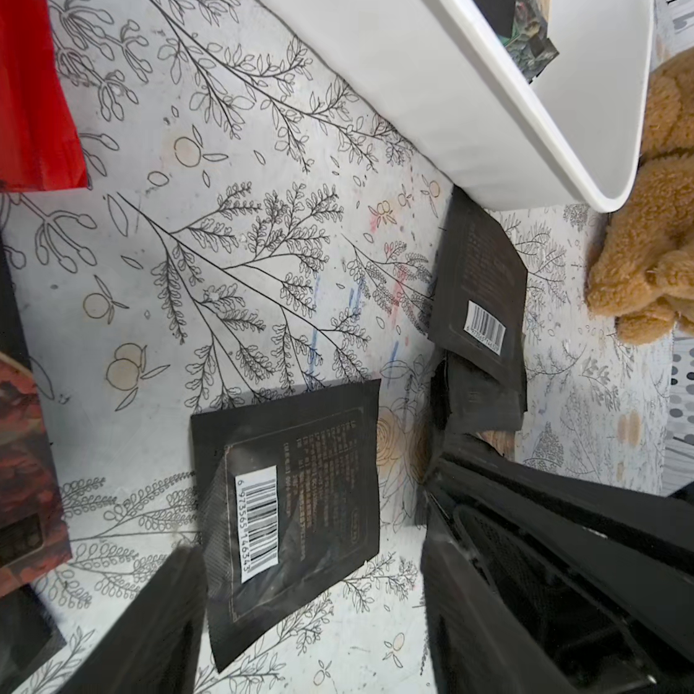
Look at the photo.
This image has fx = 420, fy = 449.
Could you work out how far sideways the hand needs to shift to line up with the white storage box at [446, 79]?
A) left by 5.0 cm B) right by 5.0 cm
B

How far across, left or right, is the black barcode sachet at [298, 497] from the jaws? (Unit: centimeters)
Left by 0.3 cm

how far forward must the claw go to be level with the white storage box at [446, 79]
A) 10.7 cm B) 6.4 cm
A

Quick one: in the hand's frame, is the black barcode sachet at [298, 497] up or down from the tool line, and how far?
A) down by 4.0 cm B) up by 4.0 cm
A

